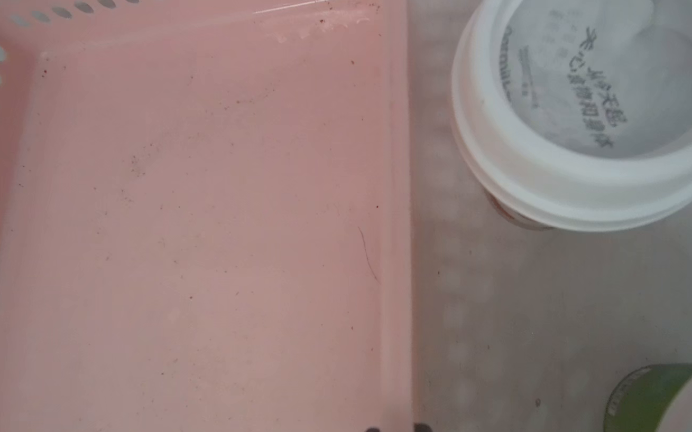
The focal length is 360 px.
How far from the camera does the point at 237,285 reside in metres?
0.161

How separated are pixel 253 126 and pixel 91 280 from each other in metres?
0.108

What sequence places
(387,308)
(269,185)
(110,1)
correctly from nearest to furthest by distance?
(387,308), (269,185), (110,1)

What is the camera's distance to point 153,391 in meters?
0.160

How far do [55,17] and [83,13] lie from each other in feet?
0.056

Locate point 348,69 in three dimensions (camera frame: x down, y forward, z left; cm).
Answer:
(-6.4, 17.3, -0.2)

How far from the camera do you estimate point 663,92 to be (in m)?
0.077

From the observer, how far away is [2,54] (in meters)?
0.212

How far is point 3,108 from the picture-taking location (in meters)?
0.210

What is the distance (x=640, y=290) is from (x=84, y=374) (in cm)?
24.4

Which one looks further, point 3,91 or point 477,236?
point 3,91

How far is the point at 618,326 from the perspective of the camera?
12.7 cm

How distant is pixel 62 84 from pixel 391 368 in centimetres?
24.4

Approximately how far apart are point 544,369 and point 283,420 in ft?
0.347

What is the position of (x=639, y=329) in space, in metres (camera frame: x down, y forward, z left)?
(0.040, 0.125, -0.111)

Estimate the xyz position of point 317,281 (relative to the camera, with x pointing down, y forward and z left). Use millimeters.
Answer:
(27, 153, 11)

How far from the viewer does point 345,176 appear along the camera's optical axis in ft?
0.527

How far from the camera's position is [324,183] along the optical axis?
6.38 inches

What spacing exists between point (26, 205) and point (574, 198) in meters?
0.257

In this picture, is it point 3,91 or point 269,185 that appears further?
point 3,91

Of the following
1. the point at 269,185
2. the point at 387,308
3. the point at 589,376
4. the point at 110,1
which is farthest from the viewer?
the point at 110,1

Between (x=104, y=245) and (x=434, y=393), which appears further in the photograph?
(x=104, y=245)

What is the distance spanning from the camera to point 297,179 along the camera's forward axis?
0.165m
